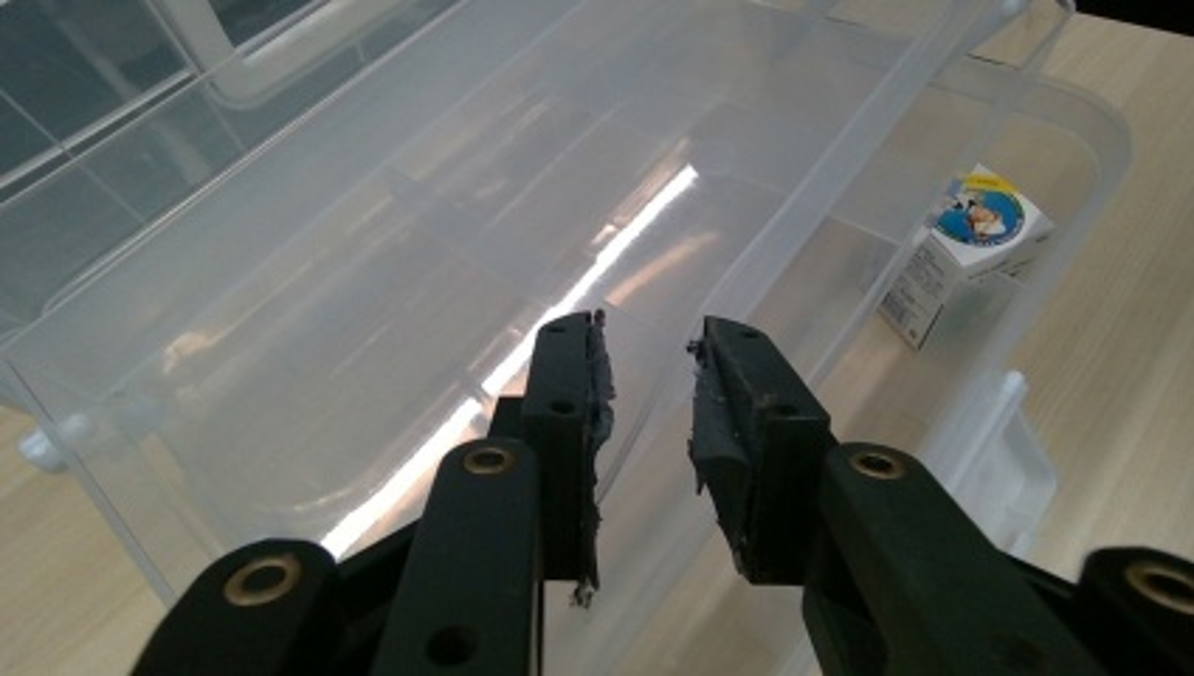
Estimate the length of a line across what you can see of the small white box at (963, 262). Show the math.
Actual span: about 7.5 cm
Edge pixels: (907, 337), (1015, 193)
Apparent span = sqrt((1015 - 907)^2 + (337 - 193)^2) = 180 px
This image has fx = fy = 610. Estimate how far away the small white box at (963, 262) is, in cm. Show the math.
Distance from the camera = focal length * actual span / apparent span = 610 * 7.5 / 180 = 25.4 cm
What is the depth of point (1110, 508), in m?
0.246
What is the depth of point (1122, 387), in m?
0.273
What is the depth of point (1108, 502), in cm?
24.7
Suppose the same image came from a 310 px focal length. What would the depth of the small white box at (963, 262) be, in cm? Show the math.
Distance from the camera = focal length * actual span / apparent span = 310 * 7.5 / 180 = 12.9 cm
